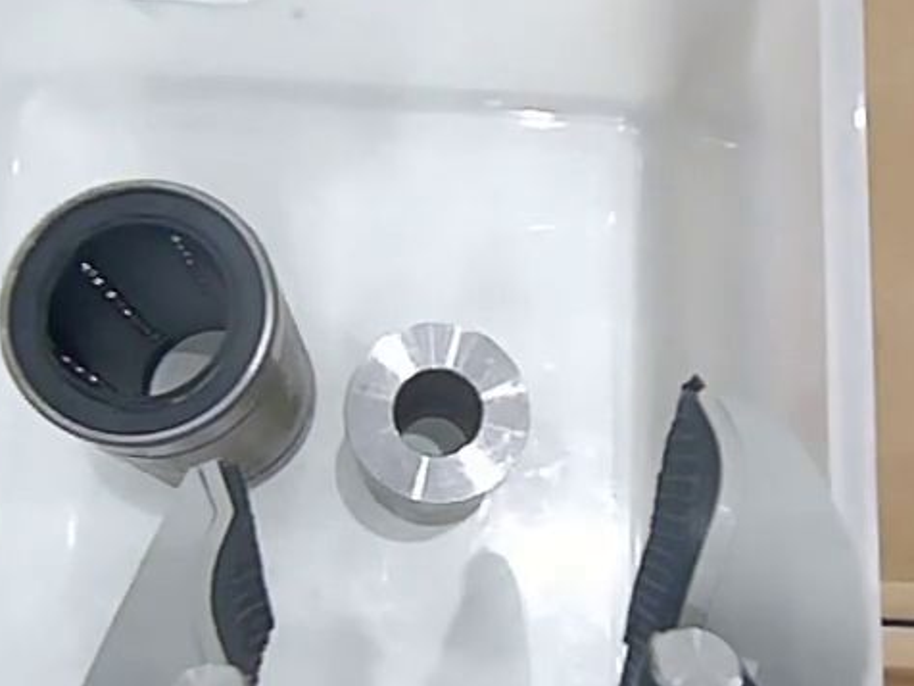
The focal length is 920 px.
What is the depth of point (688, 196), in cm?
23.4
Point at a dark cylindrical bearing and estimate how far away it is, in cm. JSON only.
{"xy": [152, 331], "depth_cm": 22.4}
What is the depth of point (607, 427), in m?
0.244
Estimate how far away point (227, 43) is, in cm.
23.1
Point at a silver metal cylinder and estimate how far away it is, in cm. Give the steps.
Location: (434, 400)
Edges: (367, 483), (502, 347)
Apparent size = sqrt((502 - 367)^2 + (483 - 347)^2) = 192 px
True size ≈ 4.0 cm
Distance from the camera = focal length * true size / apparent size = 920 * 4.0 / 192 = 19.2 cm
